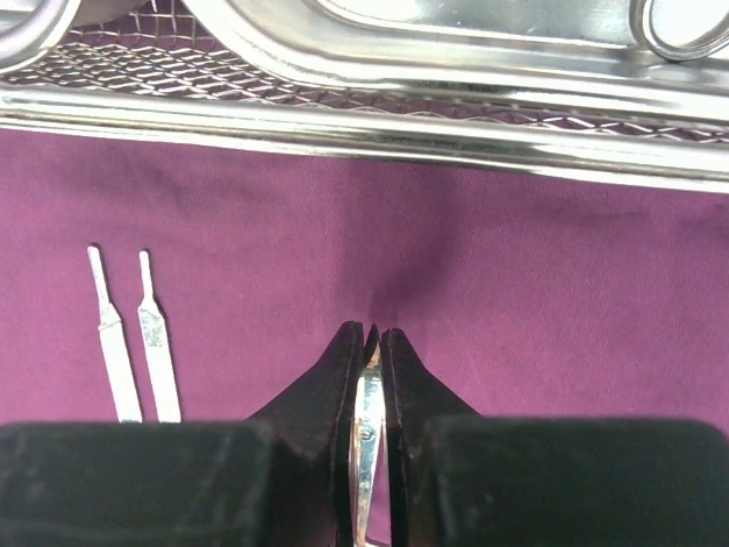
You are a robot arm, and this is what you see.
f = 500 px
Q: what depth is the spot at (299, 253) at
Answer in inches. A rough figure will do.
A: Approximately 6 inches.
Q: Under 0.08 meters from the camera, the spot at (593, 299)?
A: No.
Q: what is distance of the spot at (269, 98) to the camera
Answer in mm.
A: Around 80 millimeters.
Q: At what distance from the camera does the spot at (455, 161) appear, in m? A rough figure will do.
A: About 0.08 meters.
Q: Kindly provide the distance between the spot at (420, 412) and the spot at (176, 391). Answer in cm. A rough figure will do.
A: Looks like 14 centimeters.
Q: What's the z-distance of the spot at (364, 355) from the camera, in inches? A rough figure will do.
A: I'd say 5 inches.
